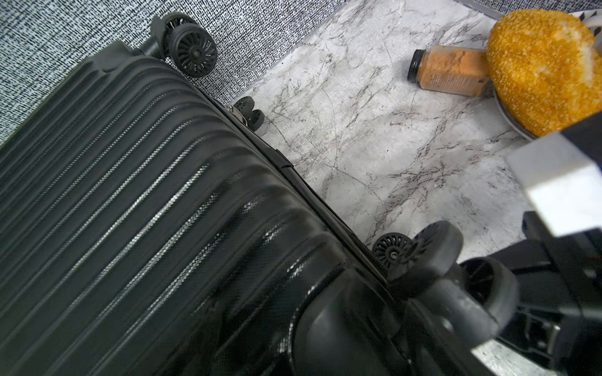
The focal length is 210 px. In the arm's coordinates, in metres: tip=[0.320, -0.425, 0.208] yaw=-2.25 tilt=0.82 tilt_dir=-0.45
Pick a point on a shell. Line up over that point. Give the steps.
Shell: pixel (130, 195)
Spot straight below the gripper: (307, 310)
Offset right in the image ~ -0.107 m
Offset up in the image ~ 0.056 m
Image right, in the arm's axes = (cos(yaw), sin(yaw)) = (cos(-2.25), sin(-2.25)) = (-0.628, -0.778)
Image up, in the arm's axes = (-sin(yaw), cos(yaw)) = (0.778, -0.628)
Move = offset right * image right + offset up * image up = -0.107 * (-0.628, -0.778) + 0.056 * (0.778, -0.628) = (0.111, 0.048) m
Target = tip + move = (0.320, -0.425) + (0.111, 0.048) = (0.431, -0.377) m
Distance to move = sqrt(0.111**2 + 0.048**2) = 0.121 m
Lined up before the move (within 0.02 m)? 0.121 >= 0.02, so no
